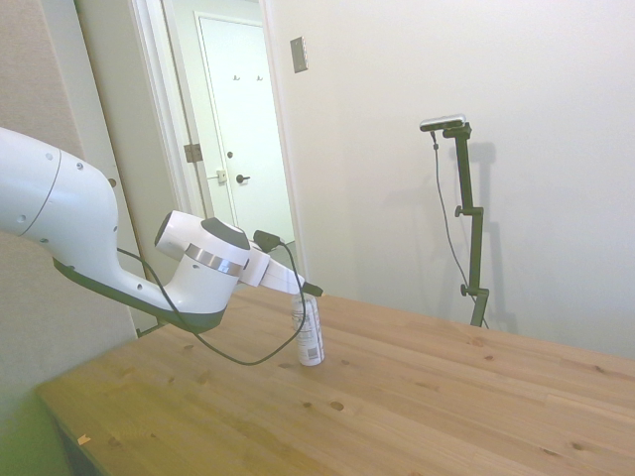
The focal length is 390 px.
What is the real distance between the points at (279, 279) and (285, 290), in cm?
2.4
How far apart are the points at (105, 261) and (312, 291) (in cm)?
42.7
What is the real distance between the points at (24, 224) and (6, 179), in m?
0.05
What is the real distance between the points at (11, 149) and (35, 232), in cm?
9.2
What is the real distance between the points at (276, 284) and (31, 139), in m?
0.41
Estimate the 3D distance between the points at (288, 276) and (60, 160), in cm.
38.8
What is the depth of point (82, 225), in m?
0.45
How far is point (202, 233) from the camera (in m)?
0.60
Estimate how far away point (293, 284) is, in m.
0.71
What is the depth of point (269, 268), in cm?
70.1
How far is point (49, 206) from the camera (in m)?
0.42
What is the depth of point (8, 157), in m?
0.39
